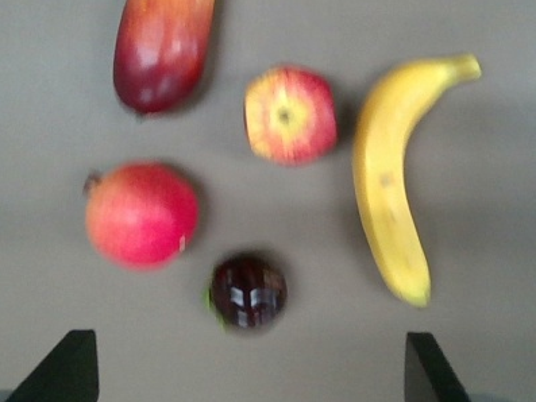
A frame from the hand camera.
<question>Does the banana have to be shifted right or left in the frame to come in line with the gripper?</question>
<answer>left</answer>
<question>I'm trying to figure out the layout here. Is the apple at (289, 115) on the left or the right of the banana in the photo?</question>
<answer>left</answer>
